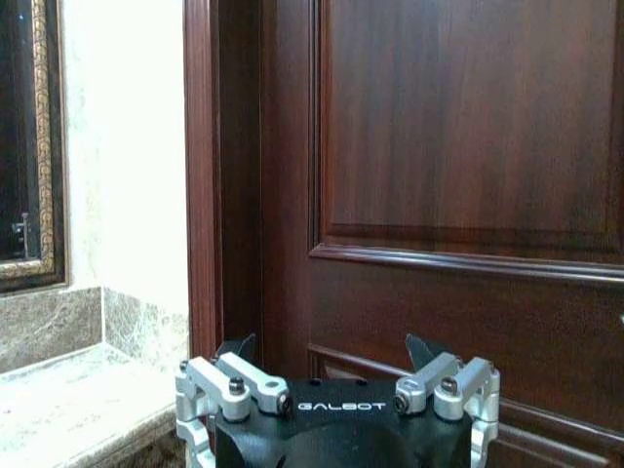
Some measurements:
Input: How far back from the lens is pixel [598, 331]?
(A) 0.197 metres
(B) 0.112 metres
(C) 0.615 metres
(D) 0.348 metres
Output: D
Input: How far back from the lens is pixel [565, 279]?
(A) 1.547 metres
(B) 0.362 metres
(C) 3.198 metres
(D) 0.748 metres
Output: B
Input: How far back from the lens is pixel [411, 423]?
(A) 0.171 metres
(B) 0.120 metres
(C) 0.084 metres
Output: B
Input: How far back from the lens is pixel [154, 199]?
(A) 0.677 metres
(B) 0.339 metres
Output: A
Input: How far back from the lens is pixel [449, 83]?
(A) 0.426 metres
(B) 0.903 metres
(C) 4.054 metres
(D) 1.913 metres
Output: A
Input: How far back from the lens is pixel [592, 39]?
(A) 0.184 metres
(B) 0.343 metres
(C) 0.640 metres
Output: B
